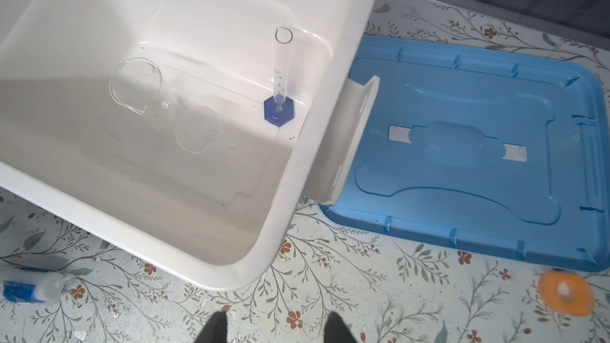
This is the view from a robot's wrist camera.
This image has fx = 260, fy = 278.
Which side edge of the image, left or right, would the blue lid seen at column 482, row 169 reach if pushed sideways along the longest route out?
A) left B) right
=> A
A gripper heading camera-right to come level with the blue lid halts here. Which error is this, stopped short or overshot?
A) overshot B) stopped short
=> B
Should a planner that only sees the left half of the picture be able to grasp the orange disc?
A) no B) yes
=> A
Were the photo reflected across its vertical midline, where would the orange disc end up, left or right?
A) right B) left
=> B
